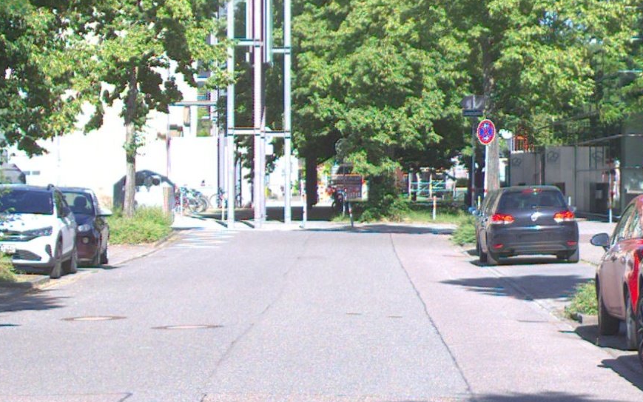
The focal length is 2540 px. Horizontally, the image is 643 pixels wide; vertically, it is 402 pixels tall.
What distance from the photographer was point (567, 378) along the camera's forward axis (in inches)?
816

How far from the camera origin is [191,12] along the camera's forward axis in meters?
61.4

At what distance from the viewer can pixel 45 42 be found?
38.3 m

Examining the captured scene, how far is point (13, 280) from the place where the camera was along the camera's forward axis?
1468 inches

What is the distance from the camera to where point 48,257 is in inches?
1607

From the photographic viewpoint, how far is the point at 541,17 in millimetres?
61525
